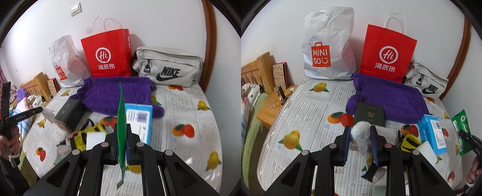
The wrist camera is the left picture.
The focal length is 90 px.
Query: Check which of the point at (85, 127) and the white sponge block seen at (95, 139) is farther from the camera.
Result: The point at (85, 127).
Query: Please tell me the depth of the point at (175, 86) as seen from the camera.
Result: 15.8 inches.
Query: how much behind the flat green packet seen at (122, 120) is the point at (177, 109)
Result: 8.4 inches.
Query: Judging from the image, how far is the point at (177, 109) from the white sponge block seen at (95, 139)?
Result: 11.6 inches.
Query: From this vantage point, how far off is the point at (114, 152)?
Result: 2.6 inches.
